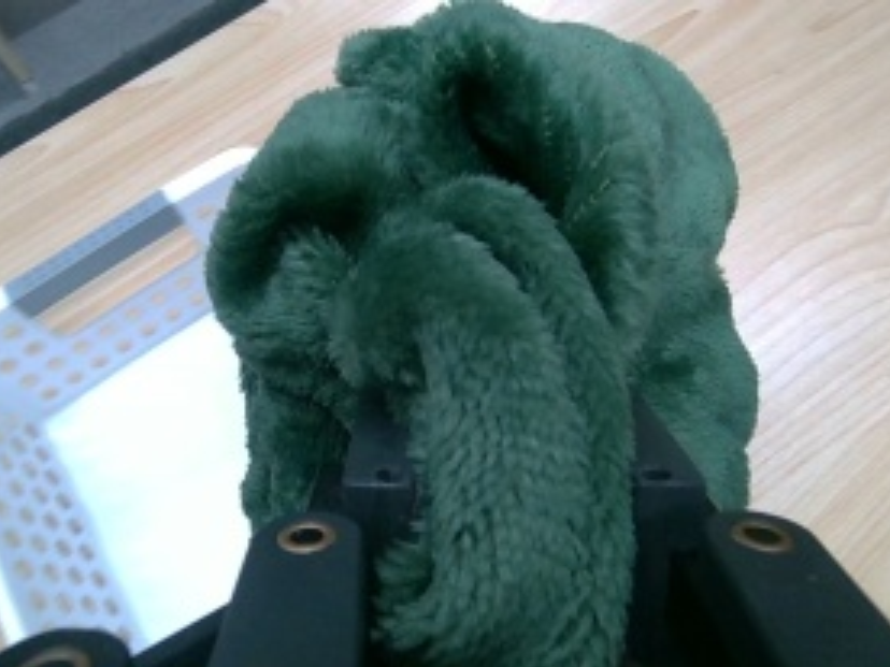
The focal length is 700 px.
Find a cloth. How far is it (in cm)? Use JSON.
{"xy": [498, 372], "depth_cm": 7.3}
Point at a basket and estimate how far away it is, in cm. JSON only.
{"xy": [4, 436], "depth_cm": 30.8}
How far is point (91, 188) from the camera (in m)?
0.41
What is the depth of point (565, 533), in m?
0.07
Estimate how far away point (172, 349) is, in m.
0.36
